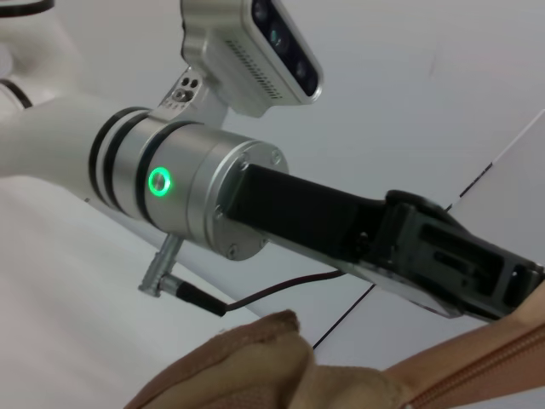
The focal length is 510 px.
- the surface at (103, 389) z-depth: 18.5 inches
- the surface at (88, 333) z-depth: 20.0 inches
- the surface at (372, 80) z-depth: 25.2 inches
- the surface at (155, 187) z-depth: 7.8 inches
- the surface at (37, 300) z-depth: 19.6 inches
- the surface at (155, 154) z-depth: 7.9 inches
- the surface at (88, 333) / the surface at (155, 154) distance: 14.5 inches
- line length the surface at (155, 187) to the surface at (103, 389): 13.3 inches
